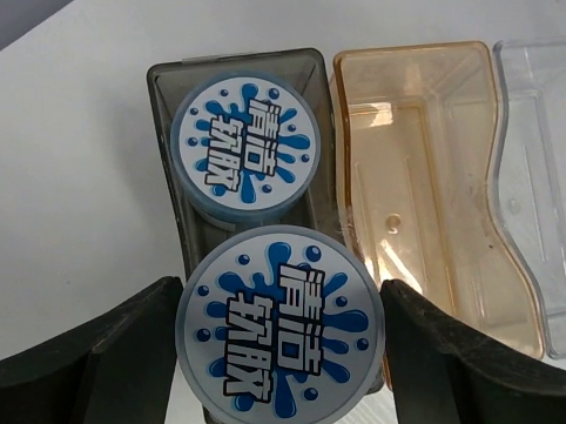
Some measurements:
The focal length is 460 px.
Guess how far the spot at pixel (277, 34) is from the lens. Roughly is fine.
~11 in.
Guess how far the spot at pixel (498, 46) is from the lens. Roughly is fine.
~9 in.
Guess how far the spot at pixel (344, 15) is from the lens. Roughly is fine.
~11 in.
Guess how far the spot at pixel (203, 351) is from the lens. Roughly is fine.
~5 in.
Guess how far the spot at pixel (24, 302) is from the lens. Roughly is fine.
~10 in.
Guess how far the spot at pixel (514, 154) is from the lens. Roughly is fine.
~11 in.
